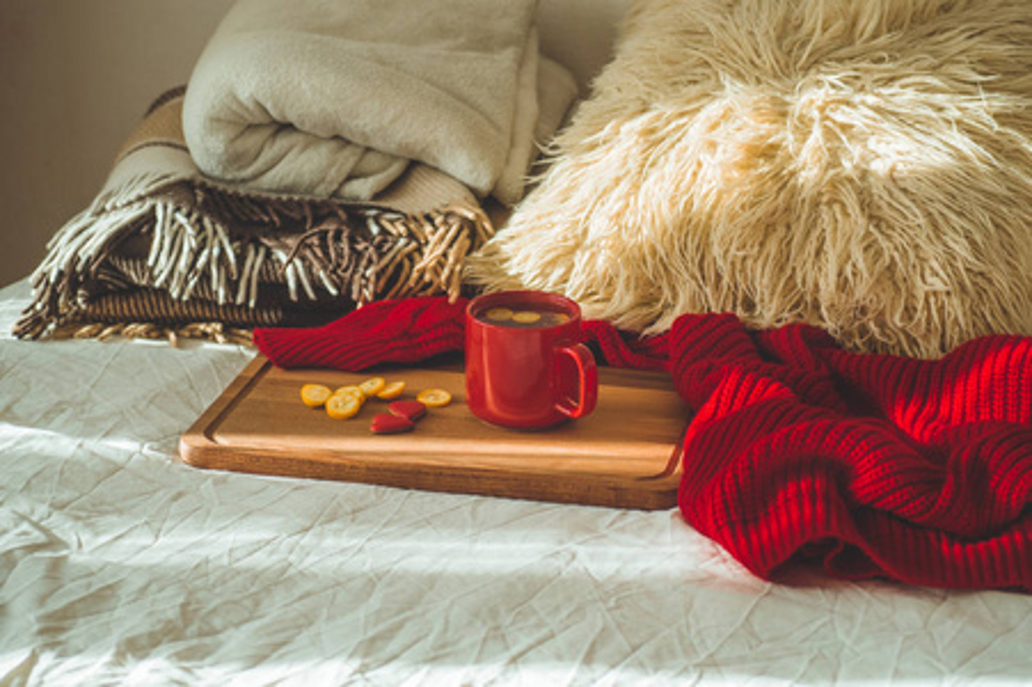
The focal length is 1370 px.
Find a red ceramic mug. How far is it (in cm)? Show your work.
Position in the image: (527, 360)
Edge pixels: (495, 294), (559, 422)
Size in the image = √((559 − 495)² + (422 − 294)²) = 143 px
True size ≈ 10.5 cm
Depth = focal length × true size ÷ size in the image = 1370 × 10.5 ÷ 143 = 100.6 cm
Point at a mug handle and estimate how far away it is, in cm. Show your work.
Position in the image: (584, 381)
Edge pixels: (580, 415), (582, 344)
Size in the image = √((582 − 580)² + (415 − 344)²) = 71 px
True size ≈ 5.2 cm
Depth = focal length × true size ÷ size in the image = 1370 × 5.2 ÷ 71 = 100.3 cm
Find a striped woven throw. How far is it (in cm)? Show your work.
Position in the image: (239, 250)
Edge pixels: (37, 269), (490, 232)
Size in the image = √((490 − 37)² + (269 − 232)²) = 455 px
True size ≈ 40.4 cm
Depth = focal length × true size ÷ size in the image = 1370 × 40.4 ÷ 455 = 121.6 cm
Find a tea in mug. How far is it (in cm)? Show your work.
Position in the image: (522, 317)
Edge pixels: (477, 317), (568, 319)
Size in the image = √((568 − 477)² + (319 − 317)²) = 91 px
True size ≈ 6.9 cm
Depth = focal length × true size ÷ size in the image = 1370 × 6.9 ÷ 91 = 103.9 cm
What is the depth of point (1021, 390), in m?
0.974
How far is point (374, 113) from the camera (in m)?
1.241
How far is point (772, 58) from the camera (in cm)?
117.4
